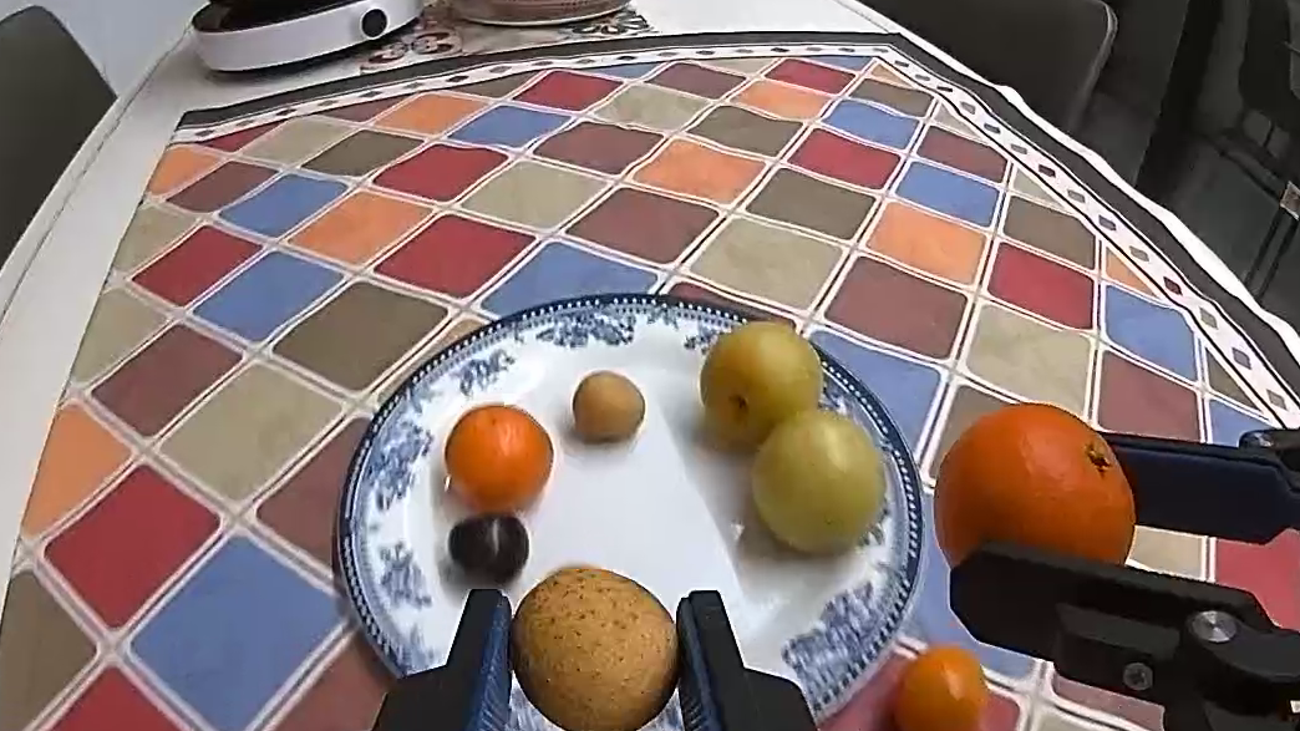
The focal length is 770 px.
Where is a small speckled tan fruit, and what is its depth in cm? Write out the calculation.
Location: (590, 638)
Edge pixels: (513, 651), (676, 651)
Span in the image = 676 - 513 = 163 px
Real span ≈ 2.4 cm
Distance from the camera = focal length · real span / span in the image = 770 · 2.4 / 163 = 11.3 cm
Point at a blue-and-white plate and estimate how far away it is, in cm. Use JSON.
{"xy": [660, 508], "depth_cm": 28.6}
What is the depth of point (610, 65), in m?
0.62
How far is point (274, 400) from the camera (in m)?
0.34
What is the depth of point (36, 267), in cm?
43.9
